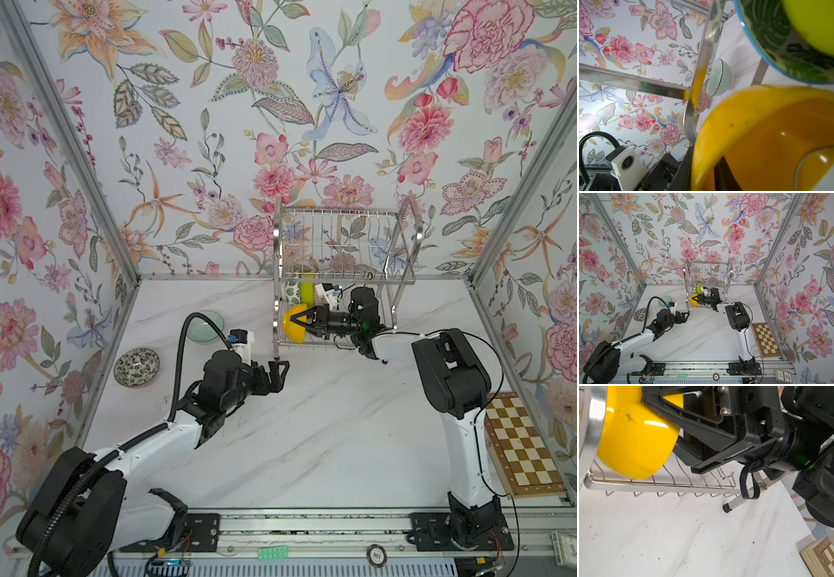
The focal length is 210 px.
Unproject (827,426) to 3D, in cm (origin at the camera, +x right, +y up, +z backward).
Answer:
(10.6, 4.7, -24.3)

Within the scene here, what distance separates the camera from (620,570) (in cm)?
22.1

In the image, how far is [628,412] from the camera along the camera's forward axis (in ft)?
0.552

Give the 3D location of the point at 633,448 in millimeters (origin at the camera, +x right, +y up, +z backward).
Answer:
(-63, 27, -176)

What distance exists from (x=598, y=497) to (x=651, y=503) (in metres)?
0.083

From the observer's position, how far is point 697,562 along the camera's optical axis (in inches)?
12.44

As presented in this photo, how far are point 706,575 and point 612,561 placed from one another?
0.483ft

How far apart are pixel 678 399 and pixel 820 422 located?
13.7 cm

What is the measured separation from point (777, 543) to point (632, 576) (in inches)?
14.26

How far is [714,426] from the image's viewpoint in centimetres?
18.4

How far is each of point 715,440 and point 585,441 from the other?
0.104 metres

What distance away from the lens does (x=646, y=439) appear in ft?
0.583

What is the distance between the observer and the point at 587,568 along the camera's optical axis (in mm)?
194

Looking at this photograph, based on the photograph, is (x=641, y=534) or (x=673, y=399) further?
(x=641, y=534)

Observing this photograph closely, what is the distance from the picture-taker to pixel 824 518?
24.5cm

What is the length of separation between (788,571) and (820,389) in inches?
14.29

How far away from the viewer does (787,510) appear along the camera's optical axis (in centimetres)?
63.2

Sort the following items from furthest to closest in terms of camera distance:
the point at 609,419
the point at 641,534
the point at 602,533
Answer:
1. the point at 641,534
2. the point at 602,533
3. the point at 609,419

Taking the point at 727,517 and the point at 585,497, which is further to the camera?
the point at 727,517

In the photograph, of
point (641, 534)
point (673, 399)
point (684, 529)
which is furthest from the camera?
point (684, 529)

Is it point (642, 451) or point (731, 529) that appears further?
point (731, 529)

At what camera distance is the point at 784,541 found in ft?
1.764

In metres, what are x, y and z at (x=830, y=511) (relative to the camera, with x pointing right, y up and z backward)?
(0.109, -0.027, -0.238)
